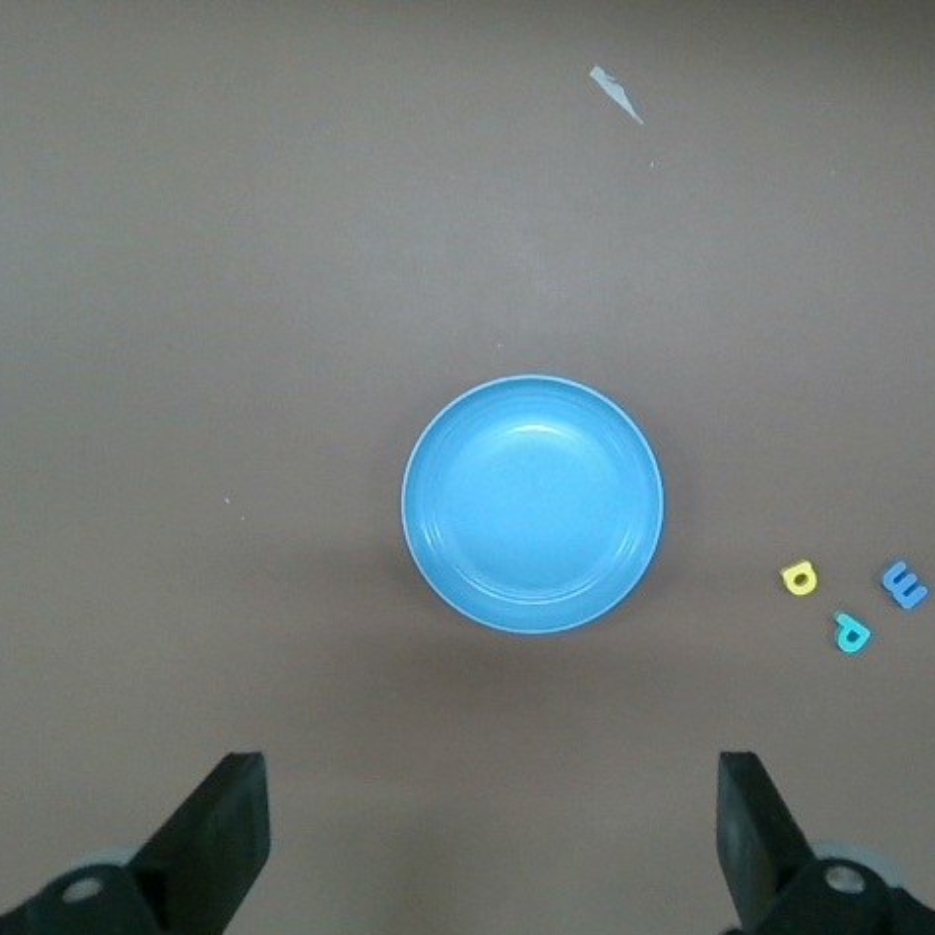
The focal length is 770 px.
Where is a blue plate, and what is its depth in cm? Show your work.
Pixel: (530, 491)
Opposite edges: (402, 504), (662, 504)
Size in the image = 662 - 402 = 260 px
Physical size ≈ 19.7 cm
Distance = focal length · physical size / size in the image = 770 · 19.7 / 260 = 58.3 cm
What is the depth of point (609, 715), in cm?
62.5
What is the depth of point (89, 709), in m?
0.62
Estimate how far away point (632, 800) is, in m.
0.63
